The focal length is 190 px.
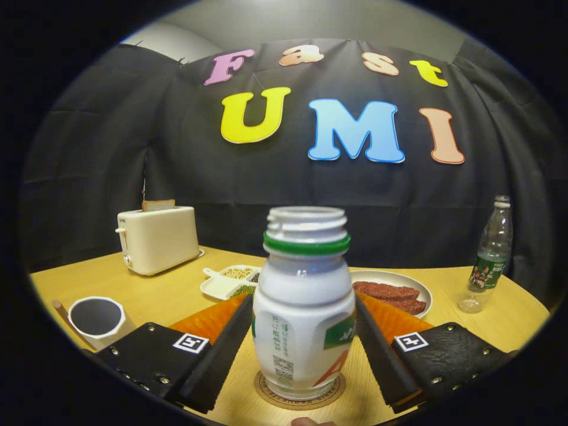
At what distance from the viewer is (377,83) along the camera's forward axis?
0.495 metres

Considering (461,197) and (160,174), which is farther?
(160,174)

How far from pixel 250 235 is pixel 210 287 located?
0.391 metres

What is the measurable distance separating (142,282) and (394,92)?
38.09 inches

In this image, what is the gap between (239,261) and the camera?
457 millimetres

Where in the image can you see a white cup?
(96,319)

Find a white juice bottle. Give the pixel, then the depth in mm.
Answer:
[304, 307], 83 mm

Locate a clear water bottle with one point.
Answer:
(490, 254)

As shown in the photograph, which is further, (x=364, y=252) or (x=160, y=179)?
(x=160, y=179)

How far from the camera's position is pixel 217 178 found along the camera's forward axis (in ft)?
2.245

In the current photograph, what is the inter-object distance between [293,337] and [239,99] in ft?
2.727

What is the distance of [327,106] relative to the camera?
55.2cm

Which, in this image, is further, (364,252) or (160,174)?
(160,174)

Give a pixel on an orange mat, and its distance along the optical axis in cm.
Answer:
(209,319), 9.2 cm

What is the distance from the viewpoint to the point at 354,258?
585 millimetres

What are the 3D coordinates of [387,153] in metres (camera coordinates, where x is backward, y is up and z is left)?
(-0.523, 0.220, -0.321)

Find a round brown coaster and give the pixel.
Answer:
(268,393)

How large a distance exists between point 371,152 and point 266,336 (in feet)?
1.987

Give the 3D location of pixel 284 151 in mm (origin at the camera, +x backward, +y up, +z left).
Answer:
(-613, 235, 2)

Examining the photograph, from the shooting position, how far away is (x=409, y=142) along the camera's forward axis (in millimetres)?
497

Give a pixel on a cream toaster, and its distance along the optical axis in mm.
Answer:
(157, 238), 357 mm

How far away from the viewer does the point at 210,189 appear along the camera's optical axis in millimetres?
695

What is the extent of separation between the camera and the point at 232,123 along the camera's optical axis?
0.649m
